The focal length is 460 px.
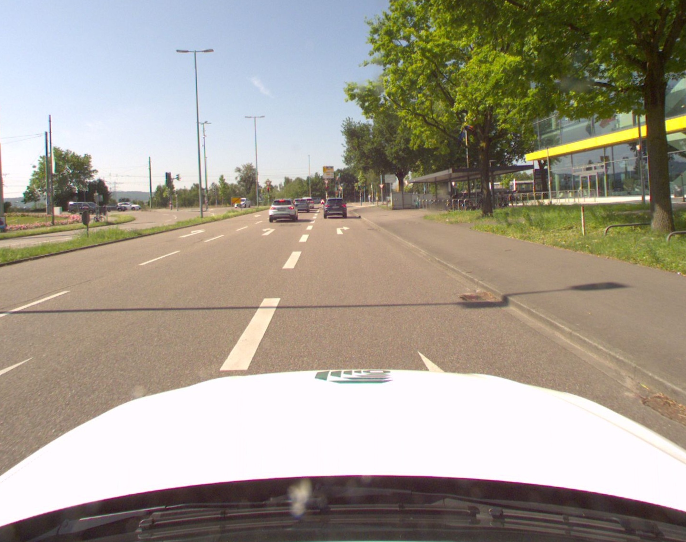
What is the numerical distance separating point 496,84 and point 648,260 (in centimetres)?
666

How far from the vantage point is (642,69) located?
11.3 m

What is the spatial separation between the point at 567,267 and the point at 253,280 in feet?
18.9

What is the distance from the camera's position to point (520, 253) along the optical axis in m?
10.6

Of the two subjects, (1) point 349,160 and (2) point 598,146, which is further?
(1) point 349,160

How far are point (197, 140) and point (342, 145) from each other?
19017 millimetres

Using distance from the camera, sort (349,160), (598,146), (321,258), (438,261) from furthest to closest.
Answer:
(349,160)
(598,146)
(321,258)
(438,261)

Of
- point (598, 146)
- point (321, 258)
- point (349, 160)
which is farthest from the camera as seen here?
point (349, 160)

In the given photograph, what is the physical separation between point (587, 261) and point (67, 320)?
28.7 ft

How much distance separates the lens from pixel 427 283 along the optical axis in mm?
8276

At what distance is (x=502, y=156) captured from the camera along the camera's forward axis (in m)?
64.3

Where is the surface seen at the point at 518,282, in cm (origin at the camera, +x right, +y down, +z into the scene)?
(281, 15, 752)

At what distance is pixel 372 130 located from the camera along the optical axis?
4981 cm

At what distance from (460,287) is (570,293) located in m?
1.76

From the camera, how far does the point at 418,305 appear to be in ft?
21.9

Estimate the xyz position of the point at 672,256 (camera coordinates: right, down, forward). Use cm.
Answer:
(587, -28, 826)

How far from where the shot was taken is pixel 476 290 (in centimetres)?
774

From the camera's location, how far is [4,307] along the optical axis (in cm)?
722

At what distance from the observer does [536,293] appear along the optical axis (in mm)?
6678

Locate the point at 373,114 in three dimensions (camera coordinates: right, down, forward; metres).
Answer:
(1.47, -7.32, 21.17)

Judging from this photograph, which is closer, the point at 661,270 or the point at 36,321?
the point at 36,321

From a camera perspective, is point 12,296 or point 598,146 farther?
point 598,146

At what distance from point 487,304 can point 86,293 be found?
21.5ft
